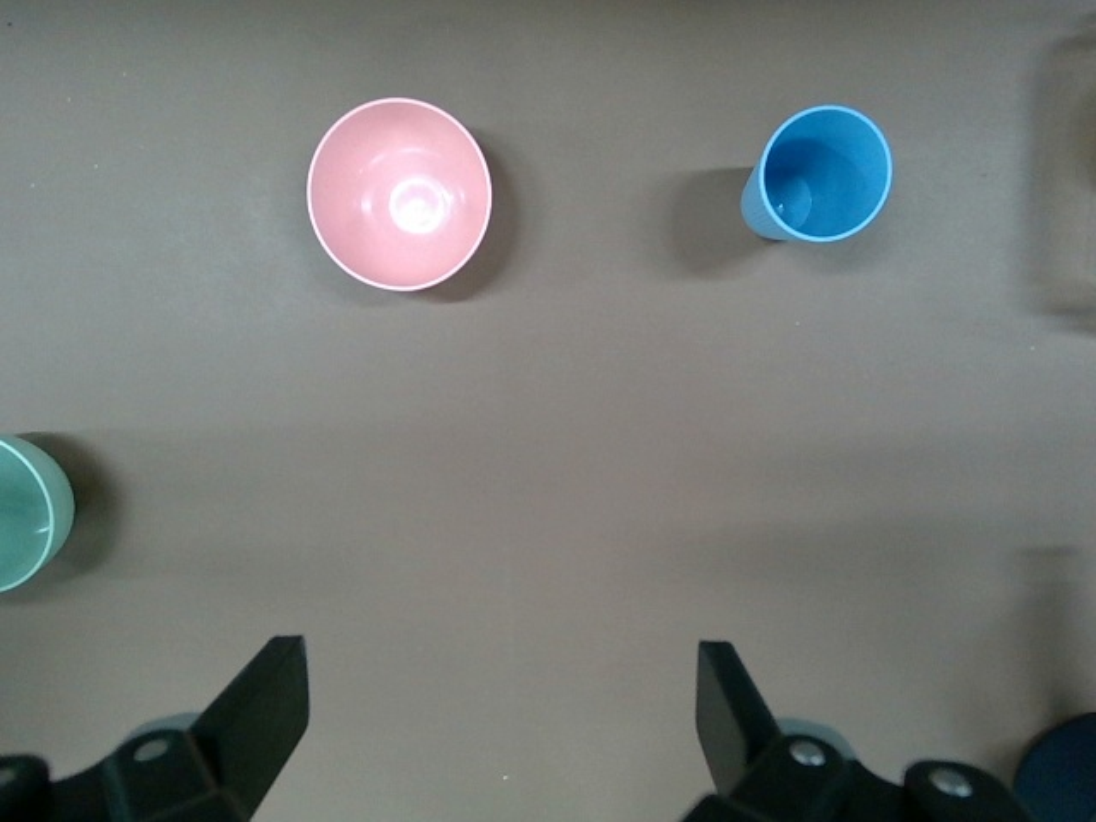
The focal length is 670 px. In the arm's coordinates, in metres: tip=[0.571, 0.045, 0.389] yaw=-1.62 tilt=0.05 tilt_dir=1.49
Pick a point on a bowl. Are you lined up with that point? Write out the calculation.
Bowl: at (398, 175)
Going straight down, the gripper lands at: (558, 431)
Offset right in the picture ≈ -0.122 m
Offset up in the picture ≈ 0.206 m
Picture right, in the arm's axes = (cos(yaw), sin(yaw)) = (cos(-1.62), sin(-1.62)) = (-0.049, -0.999)
Picture up, in the arm's axes = (-sin(yaw), cos(yaw)) = (0.999, -0.049)
Move = offset right × picture right + offset up × picture up = -0.122 × (-0.049, -0.999) + 0.206 × (0.999, -0.049) = (0.212, 0.112) m
Target = tip + move = (0.571, 0.045) + (0.212, 0.112) = (0.783, 0.157) m
Distance to move = √(0.212² + 0.112²) = 0.240 m
Lined up (within 0.02 m)? 0.240 ≥ 0.02, so no
